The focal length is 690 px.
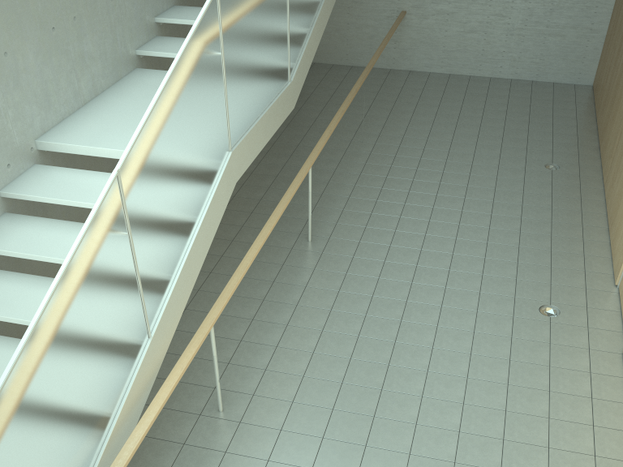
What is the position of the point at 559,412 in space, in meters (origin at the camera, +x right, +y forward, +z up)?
(1.91, 5.14, -1.34)

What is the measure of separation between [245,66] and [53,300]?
273 centimetres

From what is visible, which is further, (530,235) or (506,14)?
(506,14)

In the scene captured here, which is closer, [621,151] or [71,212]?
[71,212]

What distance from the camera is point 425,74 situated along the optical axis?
40.0 feet

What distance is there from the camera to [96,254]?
344 centimetres

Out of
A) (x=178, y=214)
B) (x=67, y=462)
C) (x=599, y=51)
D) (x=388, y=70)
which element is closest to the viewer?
(x=67, y=462)

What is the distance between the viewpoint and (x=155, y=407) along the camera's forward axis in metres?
3.95

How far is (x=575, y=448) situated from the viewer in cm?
479

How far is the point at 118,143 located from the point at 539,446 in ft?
12.6

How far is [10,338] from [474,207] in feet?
17.6

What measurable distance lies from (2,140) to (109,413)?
7.93 feet

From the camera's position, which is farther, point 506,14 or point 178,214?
point 506,14

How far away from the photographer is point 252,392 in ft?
17.5

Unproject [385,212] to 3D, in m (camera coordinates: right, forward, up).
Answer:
(0.83, 8.01, 0.21)

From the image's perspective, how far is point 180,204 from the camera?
14.4ft

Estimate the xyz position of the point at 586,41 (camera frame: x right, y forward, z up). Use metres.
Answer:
(4.13, 11.48, 2.77)

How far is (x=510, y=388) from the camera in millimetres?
5374

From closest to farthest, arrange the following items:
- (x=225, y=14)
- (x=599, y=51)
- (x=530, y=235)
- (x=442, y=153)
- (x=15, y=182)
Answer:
(x=225, y=14) → (x=15, y=182) → (x=530, y=235) → (x=442, y=153) → (x=599, y=51)

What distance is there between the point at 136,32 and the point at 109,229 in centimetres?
390

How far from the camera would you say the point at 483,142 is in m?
9.74

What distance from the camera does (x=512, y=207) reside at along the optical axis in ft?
26.6

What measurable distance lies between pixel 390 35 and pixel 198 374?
6.83m
